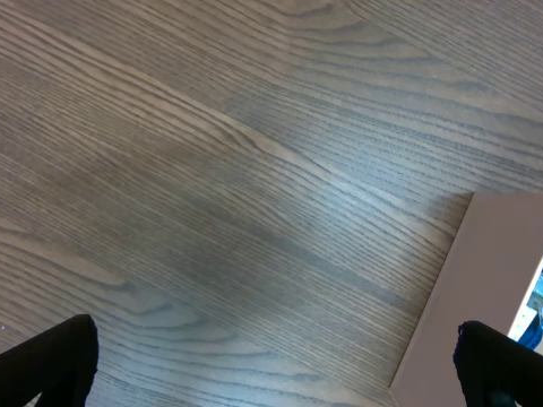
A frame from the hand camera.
Prompt: is the box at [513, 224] more right than the gripper fingers
Answer in JSON.
Response: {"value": true}

Prompt: Along the gripper's forward direction, how far do the fingertips have left to the box (mm)? Answer in JSON.
Response: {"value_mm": 140}

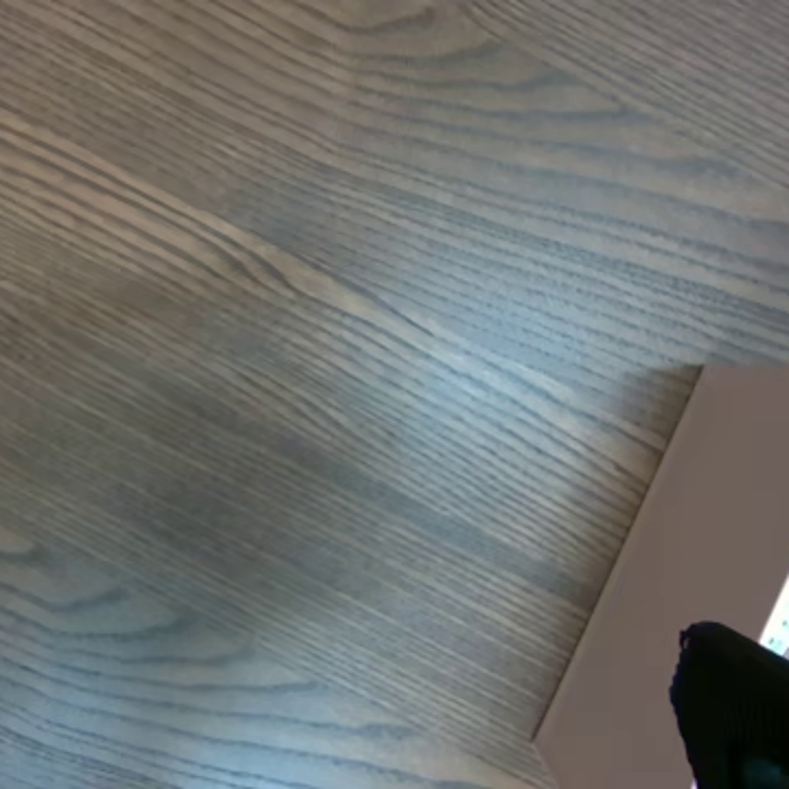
Prompt: is the box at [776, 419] more right than the gripper fingers
Answer in JSON.
Response: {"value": true}

Prompt: Along the gripper's forward direction, how far do the fingertips have left to the box (mm)? Answer in JSON.
Response: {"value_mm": 149}

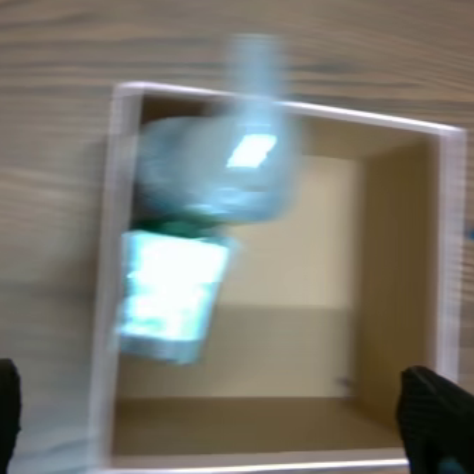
Prompt: is the box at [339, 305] more right than the gripper fingers
Answer in JSON.
Response: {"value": true}

Prompt: Along the gripper's forward direction, how far do the fingertips have left to the box (mm)? Answer in JSON.
Response: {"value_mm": 212}

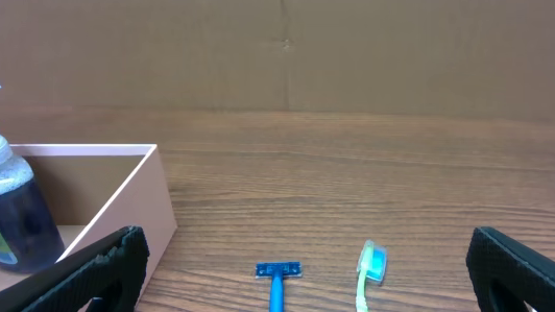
Prompt: is the box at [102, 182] more right than the gripper fingers
Answer in JSON.
Response: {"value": false}

Prompt: Along the gripper's forward direction, how far do the fingertips have left to the box (mm)? Answer in JSON.
Response: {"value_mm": 209}

